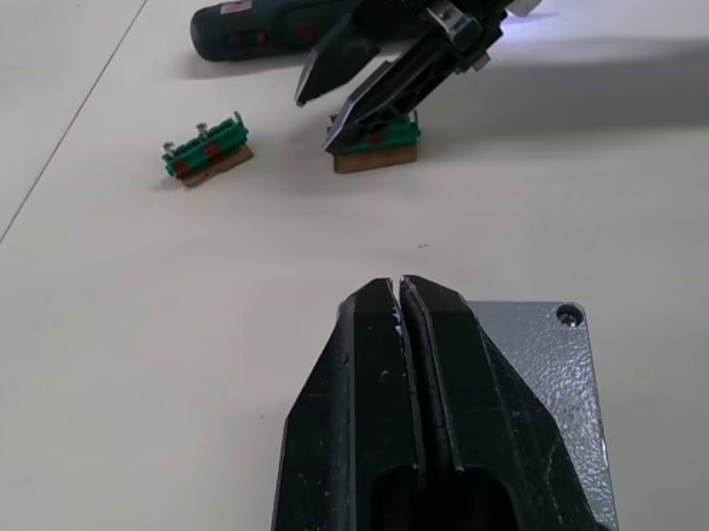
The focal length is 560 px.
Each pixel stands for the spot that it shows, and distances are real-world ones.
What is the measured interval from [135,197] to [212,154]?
0.163ft

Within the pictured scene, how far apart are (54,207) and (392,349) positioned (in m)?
0.302

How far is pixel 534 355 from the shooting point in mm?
163

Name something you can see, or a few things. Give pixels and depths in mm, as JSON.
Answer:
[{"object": "electric screwdriver", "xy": [278, 27], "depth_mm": 335}]

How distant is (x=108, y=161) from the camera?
330 millimetres

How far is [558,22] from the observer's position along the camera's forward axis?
1.109ft

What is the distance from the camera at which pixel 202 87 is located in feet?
1.167

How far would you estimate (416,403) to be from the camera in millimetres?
67

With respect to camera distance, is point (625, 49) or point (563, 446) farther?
point (625, 49)

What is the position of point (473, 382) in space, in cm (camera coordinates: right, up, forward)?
(1.4, -1.4, 6.7)

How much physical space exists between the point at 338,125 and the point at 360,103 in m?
0.018

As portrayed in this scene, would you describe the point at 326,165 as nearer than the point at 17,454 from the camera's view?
No

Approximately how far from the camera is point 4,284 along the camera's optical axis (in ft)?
0.943

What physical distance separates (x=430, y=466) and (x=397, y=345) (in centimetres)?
1.6

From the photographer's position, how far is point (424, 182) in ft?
0.921

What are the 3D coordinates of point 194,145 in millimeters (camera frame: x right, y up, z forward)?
(-88, 65, 304)

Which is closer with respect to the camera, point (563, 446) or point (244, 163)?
point (563, 446)

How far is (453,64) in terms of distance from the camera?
0.255 meters
